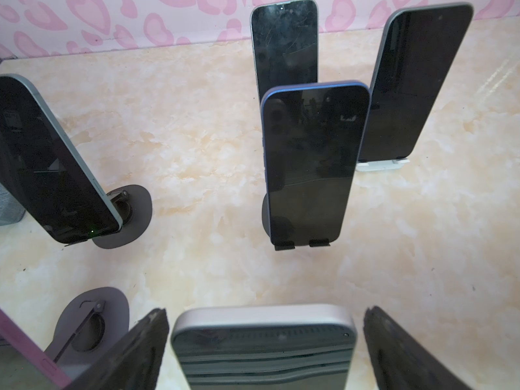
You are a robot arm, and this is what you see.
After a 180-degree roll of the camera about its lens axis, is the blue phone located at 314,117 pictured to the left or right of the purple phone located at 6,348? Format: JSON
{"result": "left"}
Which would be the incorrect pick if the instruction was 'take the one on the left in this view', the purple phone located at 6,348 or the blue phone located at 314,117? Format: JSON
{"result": "the blue phone"}
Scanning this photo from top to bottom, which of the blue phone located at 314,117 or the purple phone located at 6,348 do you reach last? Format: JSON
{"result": "the purple phone"}
